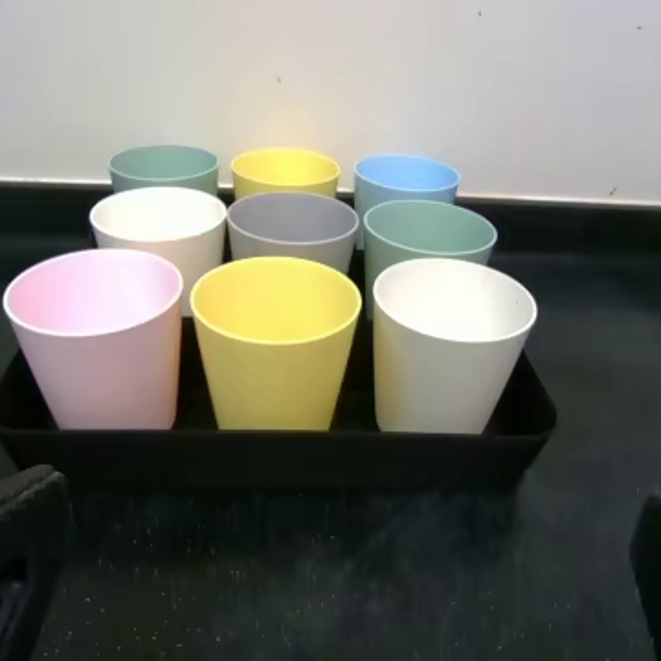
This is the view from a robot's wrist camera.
### If a tape measure were stretched from the yellow cup at <274, 303> to the pink cup at <90, 303>, which way would it unroll in the image, right or left?
Left

### Rotate the picture 90 degrees clockwise: which edge, top or bottom, is the shallow black tray at <190, 458> now closer to?
Top

### To centre the pink cup at <90, 303>, which direction would be counterproductive to pan, right or left?
Right

